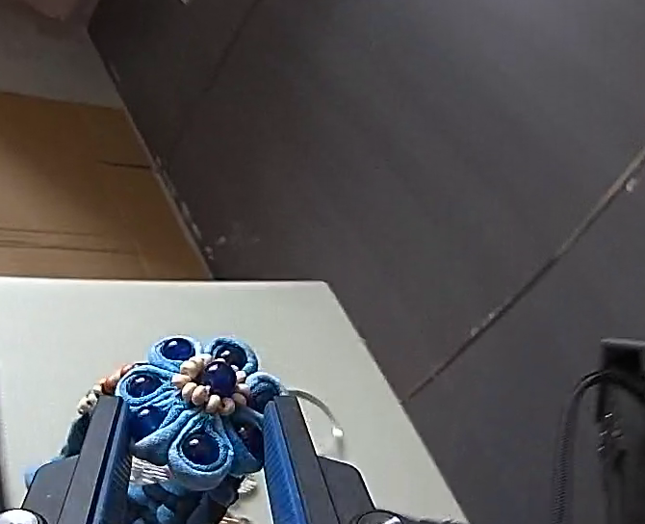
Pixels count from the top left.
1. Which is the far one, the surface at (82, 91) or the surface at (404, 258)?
surface at (82, 91)
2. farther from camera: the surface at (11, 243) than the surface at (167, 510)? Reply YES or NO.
YES
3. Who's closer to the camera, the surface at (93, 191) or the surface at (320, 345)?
surface at (320, 345)
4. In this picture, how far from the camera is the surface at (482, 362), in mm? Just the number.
745
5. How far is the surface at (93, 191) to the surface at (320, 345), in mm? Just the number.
827
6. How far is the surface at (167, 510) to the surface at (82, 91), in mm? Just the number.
1403
